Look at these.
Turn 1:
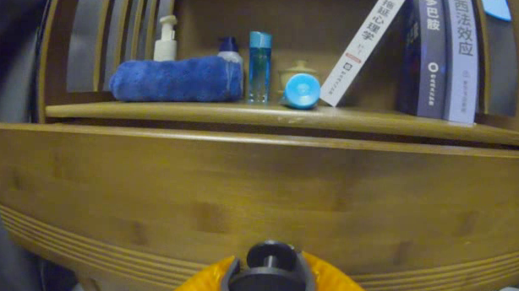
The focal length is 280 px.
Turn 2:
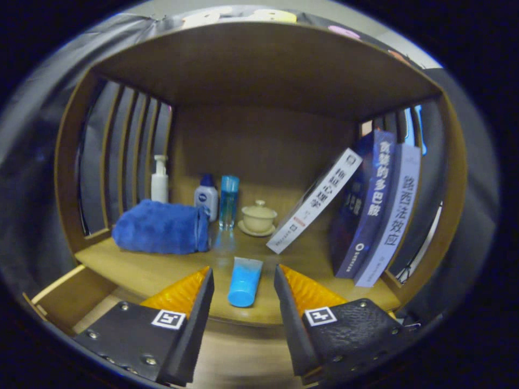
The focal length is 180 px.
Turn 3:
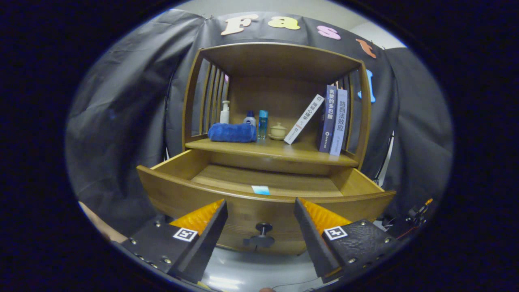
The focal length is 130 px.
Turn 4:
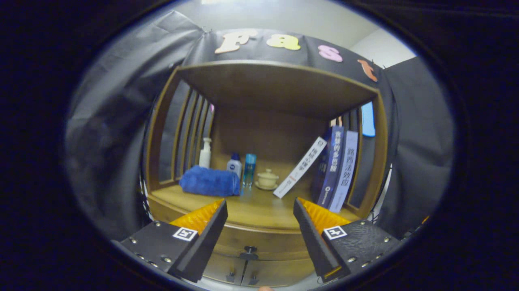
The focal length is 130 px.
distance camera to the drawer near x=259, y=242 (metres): 0.207
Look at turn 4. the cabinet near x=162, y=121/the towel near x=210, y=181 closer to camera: cabinet
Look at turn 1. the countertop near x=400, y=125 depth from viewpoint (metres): 0.206
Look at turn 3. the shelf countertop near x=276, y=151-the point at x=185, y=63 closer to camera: shelf countertop near x=276, y=151
